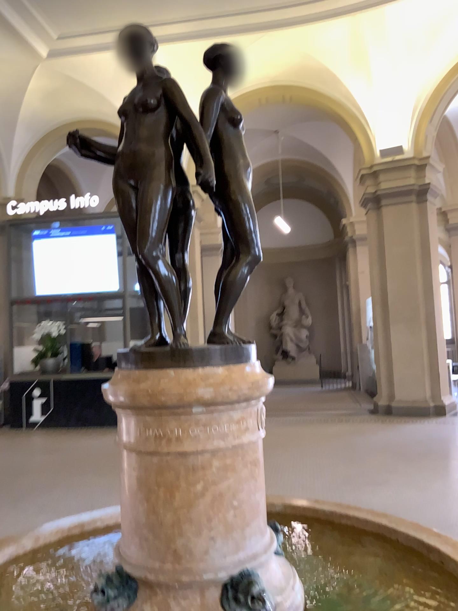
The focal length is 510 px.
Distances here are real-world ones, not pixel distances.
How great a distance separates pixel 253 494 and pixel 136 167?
1.01 meters

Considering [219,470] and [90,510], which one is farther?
[90,510]

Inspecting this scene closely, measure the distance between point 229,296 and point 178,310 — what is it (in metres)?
0.17

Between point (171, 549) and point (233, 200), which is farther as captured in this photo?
point (233, 200)

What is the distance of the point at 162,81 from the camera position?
151cm

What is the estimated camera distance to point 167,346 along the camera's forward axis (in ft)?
4.84

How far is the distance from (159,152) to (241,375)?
678mm

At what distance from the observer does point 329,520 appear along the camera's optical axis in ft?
7.28

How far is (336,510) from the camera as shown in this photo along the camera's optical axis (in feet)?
7.26

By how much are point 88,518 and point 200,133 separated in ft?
5.68

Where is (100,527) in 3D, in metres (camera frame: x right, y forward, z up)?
(-0.57, 2.22, -0.98)

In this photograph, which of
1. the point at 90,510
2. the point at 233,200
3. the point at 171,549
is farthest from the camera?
the point at 90,510

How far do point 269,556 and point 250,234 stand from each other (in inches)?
38.8

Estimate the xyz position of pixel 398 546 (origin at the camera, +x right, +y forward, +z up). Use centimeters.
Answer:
(66, 199, -95)

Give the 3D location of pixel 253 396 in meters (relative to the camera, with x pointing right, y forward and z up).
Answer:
(0.07, 1.47, -0.27)

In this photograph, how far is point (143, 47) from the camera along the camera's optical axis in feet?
4.86

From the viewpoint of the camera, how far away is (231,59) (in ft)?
5.41

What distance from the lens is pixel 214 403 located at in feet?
4.61

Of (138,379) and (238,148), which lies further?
(238,148)

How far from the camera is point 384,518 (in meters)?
2.08

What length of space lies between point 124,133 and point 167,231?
0.36m

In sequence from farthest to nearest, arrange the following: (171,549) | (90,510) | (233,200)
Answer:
(90,510) > (233,200) > (171,549)

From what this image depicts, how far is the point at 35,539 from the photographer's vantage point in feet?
6.85
